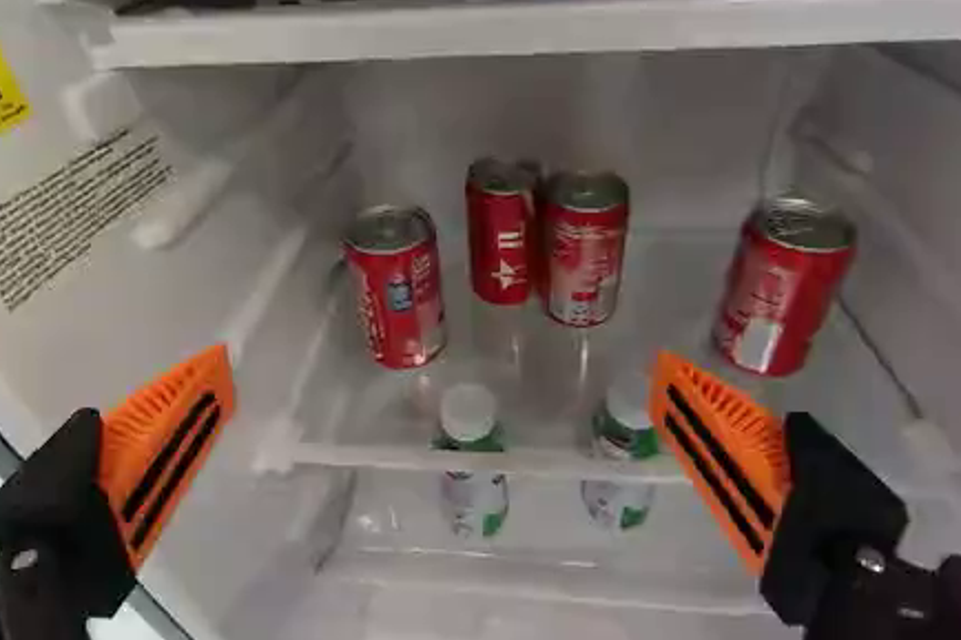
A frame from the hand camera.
With a barrier placed midway between the red can @ 793,255 and the Coca-Cola can @ 587,204, which side of it in the image, left or right, would the arm reach to grab the red can @ 793,255?
Options: left | right
Answer: right
Taking max over x of the image's centre point and the red can @ 793,255, which would be picked, the centre or the object?
Options: the centre | the object
Answer: the object
